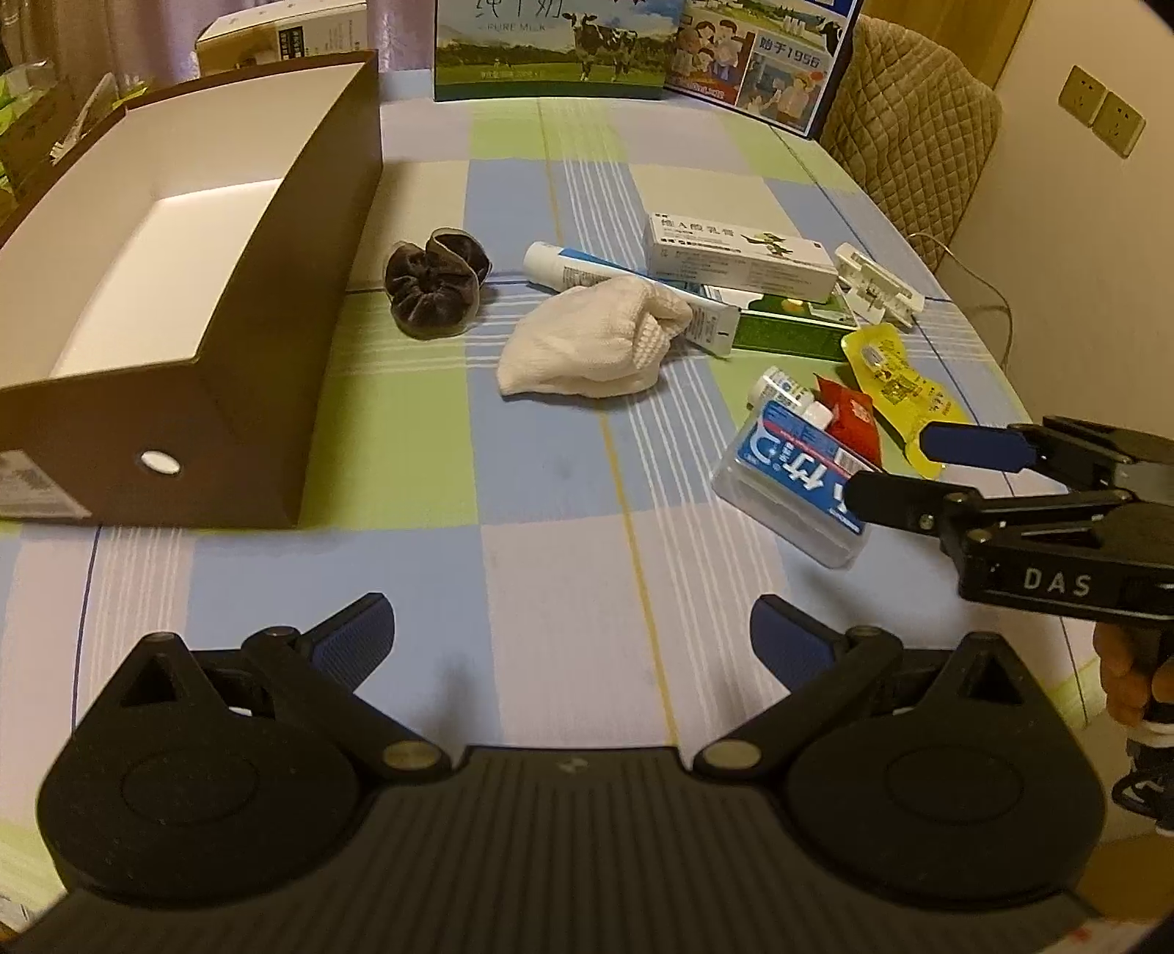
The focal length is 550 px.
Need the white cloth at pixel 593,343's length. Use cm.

8.3cm

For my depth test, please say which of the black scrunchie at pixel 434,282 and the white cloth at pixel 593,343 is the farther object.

the black scrunchie

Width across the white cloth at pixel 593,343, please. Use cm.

5.6cm

